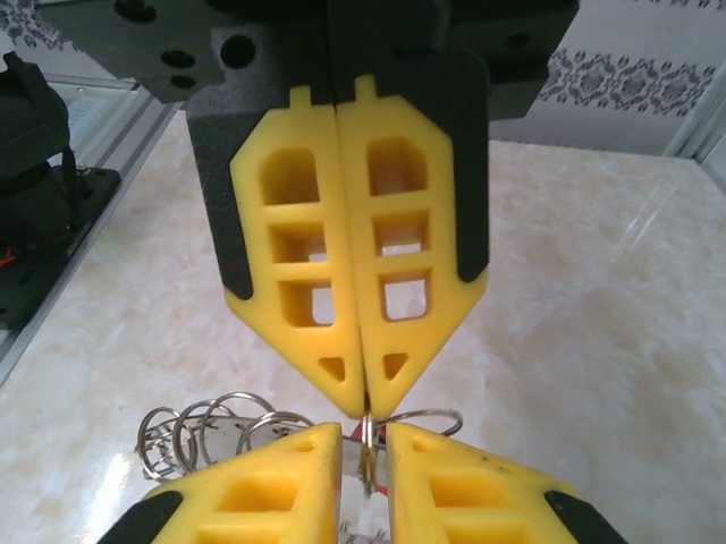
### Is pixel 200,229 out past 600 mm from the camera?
No.

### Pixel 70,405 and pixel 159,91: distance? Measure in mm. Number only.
269

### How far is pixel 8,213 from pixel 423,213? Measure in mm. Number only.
383

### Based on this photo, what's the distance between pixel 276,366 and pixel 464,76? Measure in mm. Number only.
287

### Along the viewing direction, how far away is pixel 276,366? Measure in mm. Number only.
330

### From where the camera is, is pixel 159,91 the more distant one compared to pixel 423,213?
Yes.

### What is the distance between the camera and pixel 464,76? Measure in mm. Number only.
73

